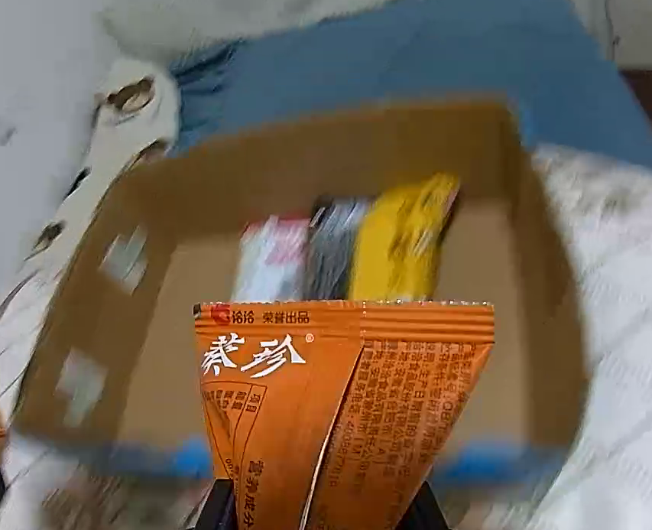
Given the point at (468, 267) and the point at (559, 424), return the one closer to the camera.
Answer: the point at (559, 424)
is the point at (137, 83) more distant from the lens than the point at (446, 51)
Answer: yes
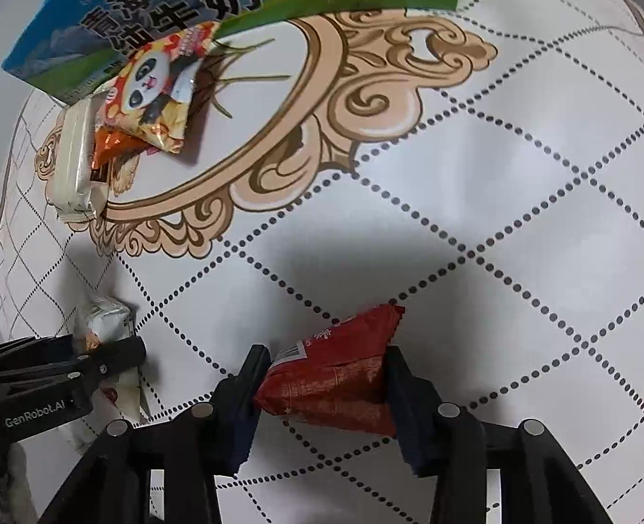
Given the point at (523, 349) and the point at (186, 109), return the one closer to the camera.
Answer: the point at (523, 349)
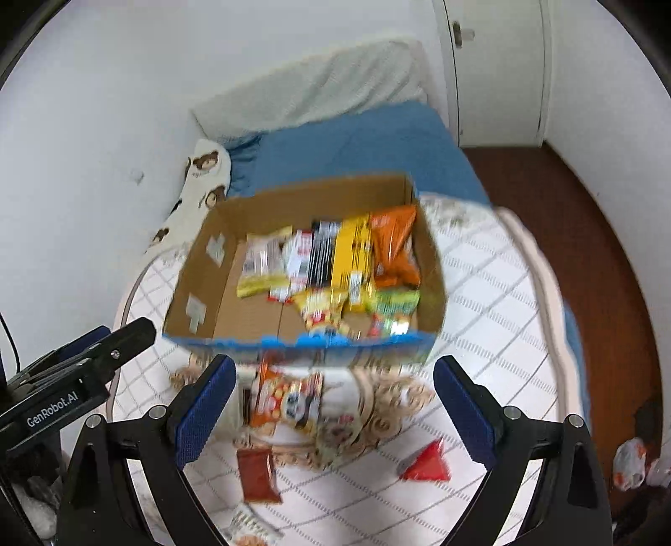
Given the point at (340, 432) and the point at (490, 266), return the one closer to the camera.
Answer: the point at (340, 432)
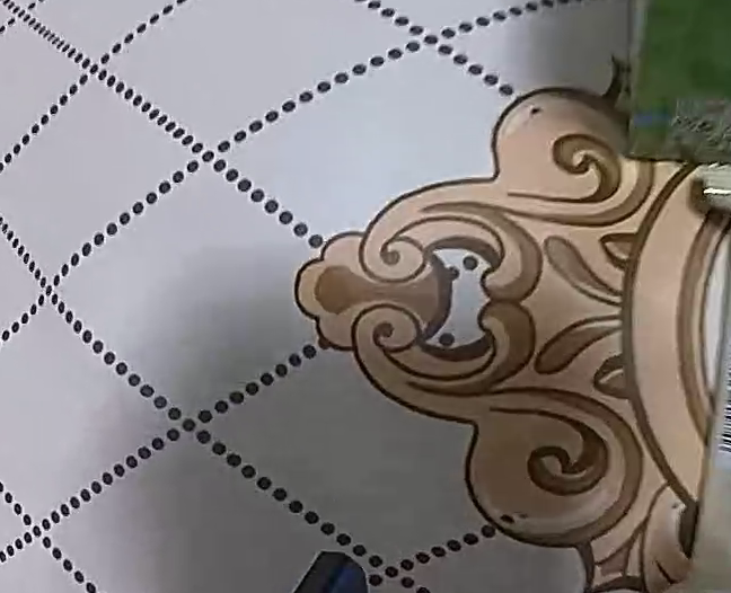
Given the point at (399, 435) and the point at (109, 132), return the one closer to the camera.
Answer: the point at (399, 435)
